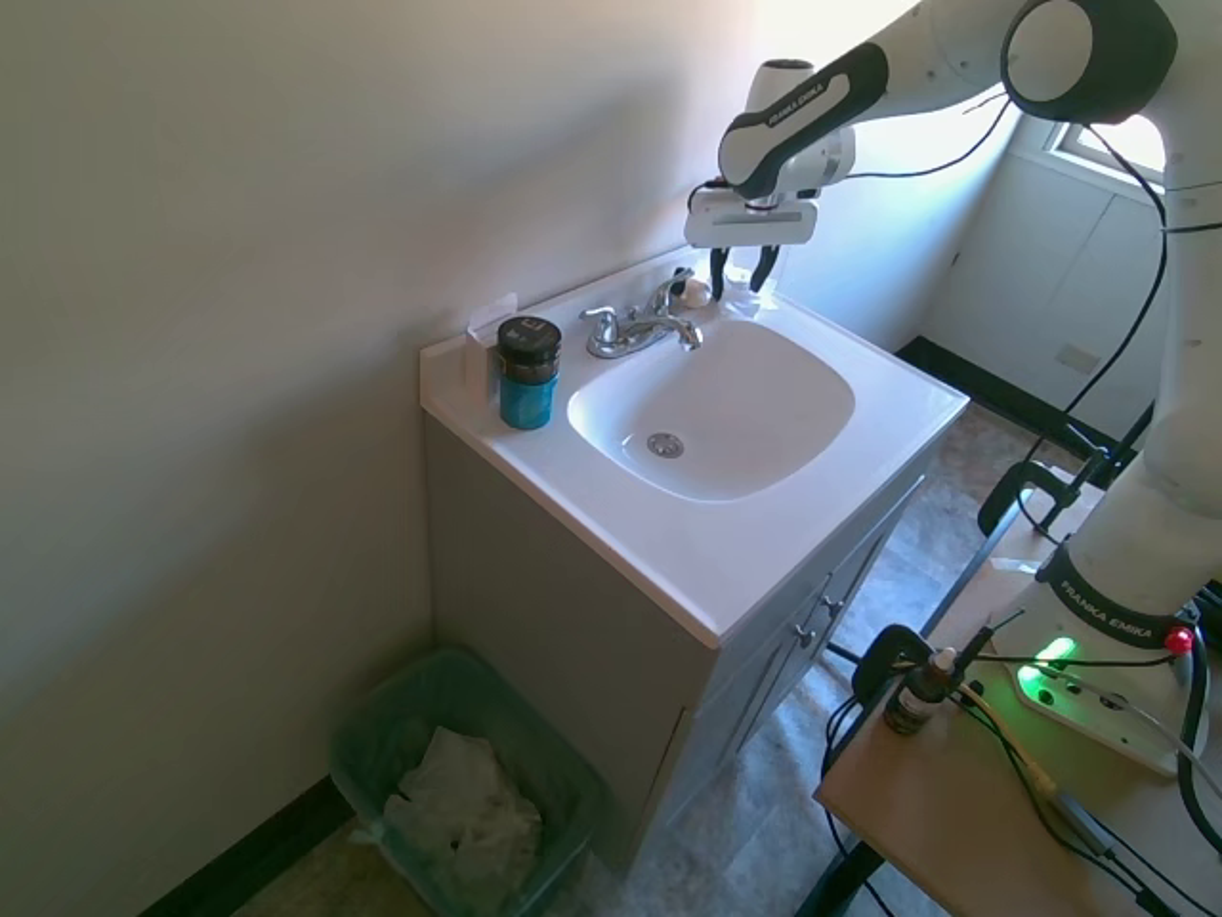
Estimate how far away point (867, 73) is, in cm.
73.7
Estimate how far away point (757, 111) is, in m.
0.964
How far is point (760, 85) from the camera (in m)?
0.946
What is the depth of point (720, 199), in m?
1.053
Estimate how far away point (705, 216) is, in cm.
106.1
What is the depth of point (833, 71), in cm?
76.5
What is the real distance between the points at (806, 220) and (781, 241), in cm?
4.5
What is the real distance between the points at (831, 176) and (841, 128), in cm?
14.4
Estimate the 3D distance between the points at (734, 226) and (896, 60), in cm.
37.4
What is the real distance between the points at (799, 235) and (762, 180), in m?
0.258
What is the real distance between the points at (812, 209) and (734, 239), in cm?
12.0
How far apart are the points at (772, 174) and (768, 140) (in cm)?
3.9
